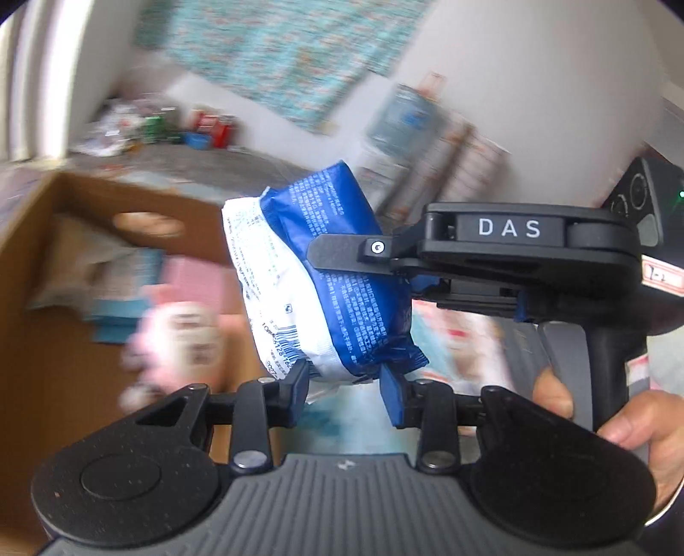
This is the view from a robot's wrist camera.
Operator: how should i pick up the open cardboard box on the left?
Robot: support it from underneath, keep it level
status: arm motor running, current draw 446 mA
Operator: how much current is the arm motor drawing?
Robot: the arm motor is drawing 446 mA.
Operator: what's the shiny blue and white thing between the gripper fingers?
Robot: it's a plastic packet with small white print on it.
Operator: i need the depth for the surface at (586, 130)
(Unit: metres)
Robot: 1.69
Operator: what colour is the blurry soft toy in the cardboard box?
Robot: pink and white
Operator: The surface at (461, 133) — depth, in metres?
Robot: 1.61
